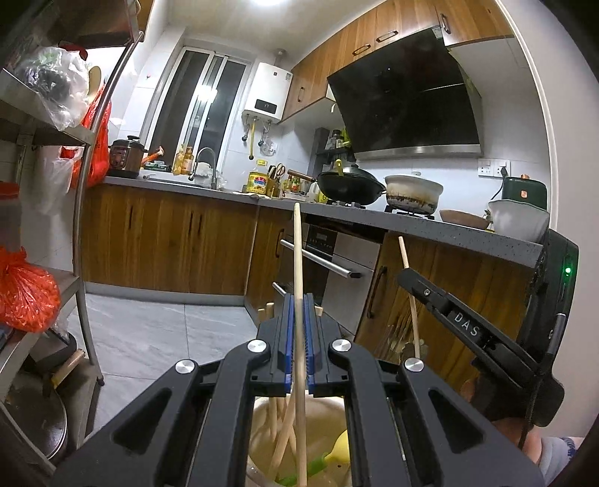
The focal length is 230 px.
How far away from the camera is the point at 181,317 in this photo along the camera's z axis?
1.26 metres

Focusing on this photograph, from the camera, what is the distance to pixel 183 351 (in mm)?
961

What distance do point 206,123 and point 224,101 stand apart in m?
0.29

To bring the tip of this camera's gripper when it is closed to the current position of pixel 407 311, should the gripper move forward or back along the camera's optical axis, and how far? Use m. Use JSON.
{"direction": "forward", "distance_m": 0.369}

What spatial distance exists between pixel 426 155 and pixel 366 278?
0.85 metres

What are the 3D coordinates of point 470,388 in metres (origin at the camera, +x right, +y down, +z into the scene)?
(0.118, 0.097, 0.099)

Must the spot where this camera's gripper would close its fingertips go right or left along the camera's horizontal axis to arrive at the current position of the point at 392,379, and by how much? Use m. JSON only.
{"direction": "right", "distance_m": 0.034}

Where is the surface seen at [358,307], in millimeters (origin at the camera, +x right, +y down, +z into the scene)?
(185, 182, 649)

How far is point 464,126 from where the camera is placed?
714 mm

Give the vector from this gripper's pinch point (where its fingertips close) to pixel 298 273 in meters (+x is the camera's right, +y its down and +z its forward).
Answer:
(0.002, -0.018, 0.013)

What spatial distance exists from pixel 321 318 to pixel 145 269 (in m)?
1.51

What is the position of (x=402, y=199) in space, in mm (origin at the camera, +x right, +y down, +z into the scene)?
(392, -169, 775)

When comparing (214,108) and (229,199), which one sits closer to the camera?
(229,199)

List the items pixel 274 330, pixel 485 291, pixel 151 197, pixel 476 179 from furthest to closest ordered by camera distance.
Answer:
pixel 151 197 > pixel 476 179 > pixel 485 291 > pixel 274 330

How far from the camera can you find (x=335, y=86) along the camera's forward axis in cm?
121.5

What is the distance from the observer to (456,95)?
65.7cm

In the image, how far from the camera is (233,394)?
0.06 m

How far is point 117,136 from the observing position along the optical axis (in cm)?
123.9

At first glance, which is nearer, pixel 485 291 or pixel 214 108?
pixel 485 291

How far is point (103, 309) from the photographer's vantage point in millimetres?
992

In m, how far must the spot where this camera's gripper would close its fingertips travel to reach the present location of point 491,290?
0.43

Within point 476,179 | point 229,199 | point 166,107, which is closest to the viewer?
point 476,179

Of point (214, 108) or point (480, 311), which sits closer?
point (480, 311)

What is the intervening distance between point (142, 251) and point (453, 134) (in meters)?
1.82

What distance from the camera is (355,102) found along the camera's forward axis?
1.18 metres

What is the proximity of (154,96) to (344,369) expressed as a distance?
7.192ft

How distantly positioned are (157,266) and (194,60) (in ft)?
6.48
